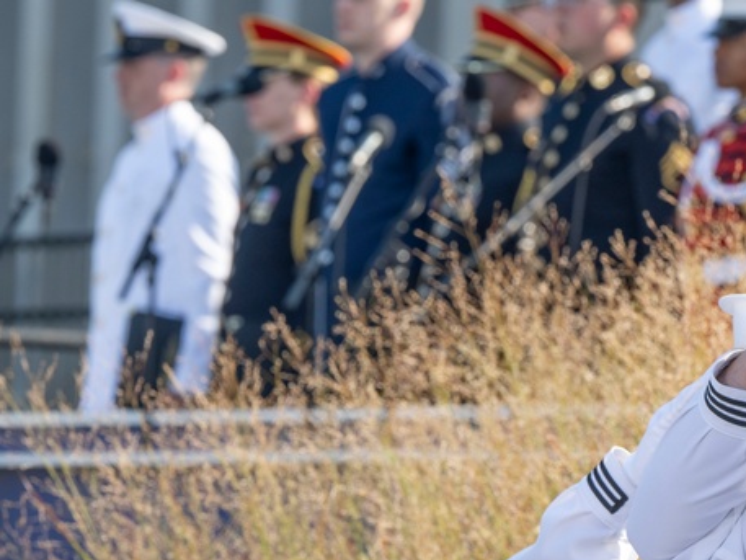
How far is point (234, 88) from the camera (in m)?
19.078
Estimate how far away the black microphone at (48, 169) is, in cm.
2232.8
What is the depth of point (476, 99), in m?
18.328
